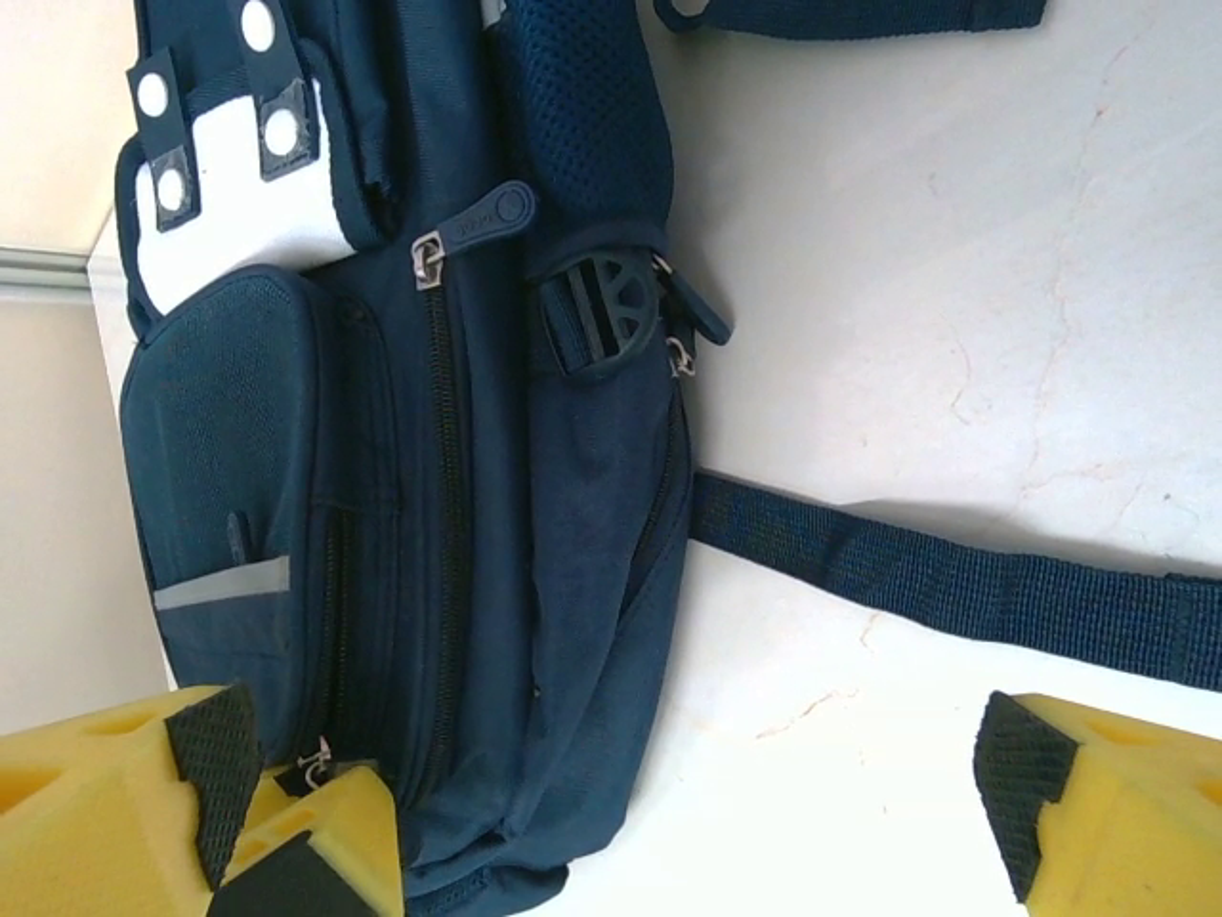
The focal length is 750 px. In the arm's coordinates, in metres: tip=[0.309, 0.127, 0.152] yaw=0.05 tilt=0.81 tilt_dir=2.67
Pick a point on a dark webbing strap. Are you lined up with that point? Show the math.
Dark webbing strap: pixel (955, 579)
Going straight down, the gripper lands at: (965, 552)
Error right in the image ≈ -0.001 m
Error up in the image ≈ -0.008 m
Image right, in the arm's axes = (cos(yaw), sin(yaw)) = (cos(0.05), sin(0.05)) = (0.999, 0.050)
Image up, in the arm's axes = (-sin(yaw), cos(yaw)) = (-0.050, 0.999)
Move = error right × image right + error up × image up = -0.001 × (0.999, 0.050) + (-0.008) × (-0.050, 0.999) = (-0.001, -0.008) m
Goal = tip + move = (0.309, 0.127) + (-0.001, -0.008) = (0.308, 0.119) m
Length of the move = √((-0.001)² + (-0.008)²) = 0.008 m
Lined up (within 0.02 m)? 0.008 < 0.02, so yes
